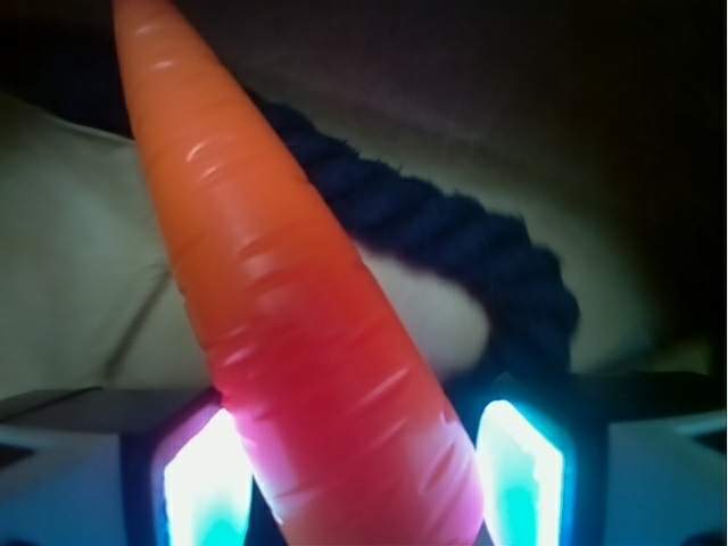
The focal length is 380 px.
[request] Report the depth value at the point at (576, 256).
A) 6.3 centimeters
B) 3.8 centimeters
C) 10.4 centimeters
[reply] C)
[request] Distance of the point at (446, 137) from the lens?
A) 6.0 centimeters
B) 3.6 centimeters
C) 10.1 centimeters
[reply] C)
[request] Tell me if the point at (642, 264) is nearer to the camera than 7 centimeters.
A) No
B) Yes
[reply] A)
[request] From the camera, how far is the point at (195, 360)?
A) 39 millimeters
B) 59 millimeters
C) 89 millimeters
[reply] C)
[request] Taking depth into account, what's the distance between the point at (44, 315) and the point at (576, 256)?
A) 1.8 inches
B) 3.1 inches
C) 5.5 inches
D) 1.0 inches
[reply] C)
